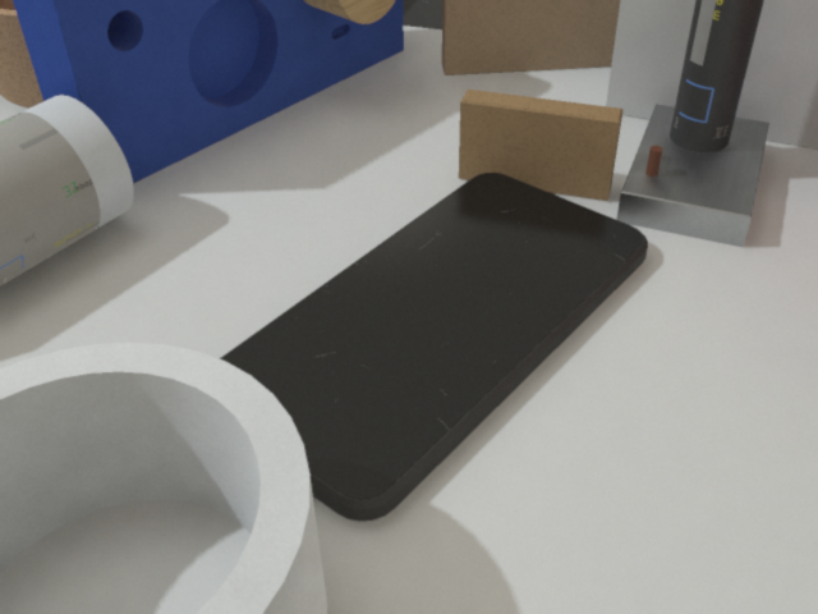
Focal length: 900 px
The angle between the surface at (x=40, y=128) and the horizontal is 17°.
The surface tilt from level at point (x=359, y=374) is 0°.
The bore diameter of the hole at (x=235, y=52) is 4.6 centimetres.
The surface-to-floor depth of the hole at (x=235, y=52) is 1.2 centimetres.
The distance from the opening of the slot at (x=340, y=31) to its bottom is 0.3 centimetres.
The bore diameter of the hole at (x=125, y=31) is 1.5 centimetres.
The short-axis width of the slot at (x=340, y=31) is 0.5 centimetres.
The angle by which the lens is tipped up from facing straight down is 49°.
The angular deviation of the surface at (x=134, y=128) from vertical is 0°.
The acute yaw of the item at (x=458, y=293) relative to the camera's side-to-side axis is 50°.
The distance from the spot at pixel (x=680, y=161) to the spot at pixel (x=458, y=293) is 11.2 centimetres.
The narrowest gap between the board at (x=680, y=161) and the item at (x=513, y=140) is 0.6 centimetres.
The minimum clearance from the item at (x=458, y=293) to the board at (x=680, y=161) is 0.8 centimetres.
